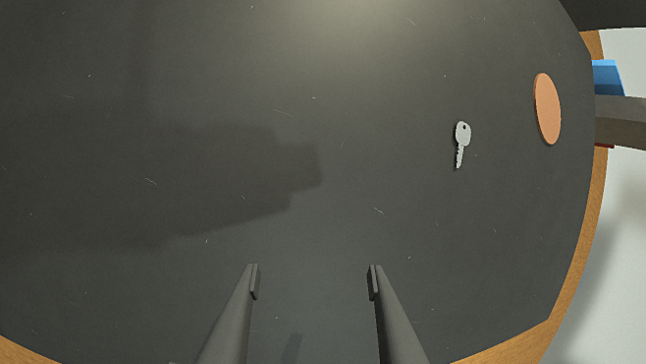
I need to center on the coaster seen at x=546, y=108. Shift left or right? Right
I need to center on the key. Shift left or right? Right
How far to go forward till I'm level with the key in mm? 105 mm
